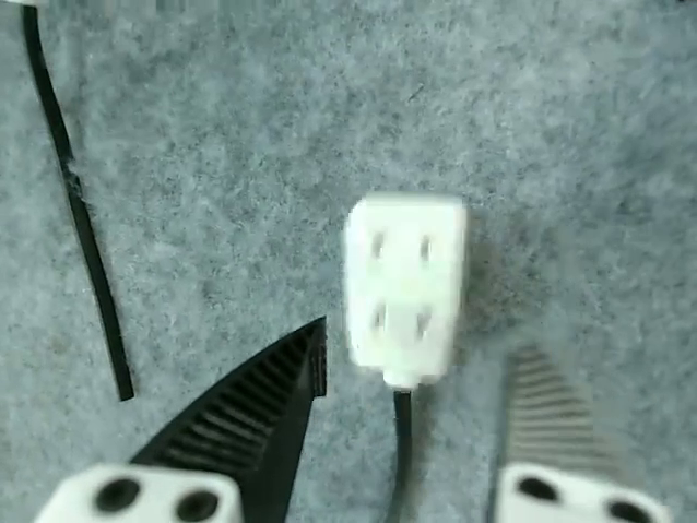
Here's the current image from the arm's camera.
[INFO] pixel column 133, row 292 distance to camera (cm): 17.0
[INFO] pixel column 226, row 171 range from camera (cm): 15.2
[INFO] estimated depth of pixel column 599, row 192 (cm): 13.1
[INFO] pixel column 605, row 294 distance from lens (cm): 13.6
[INFO] lens-to-pixel column 476, row 123 distance (cm): 13.4
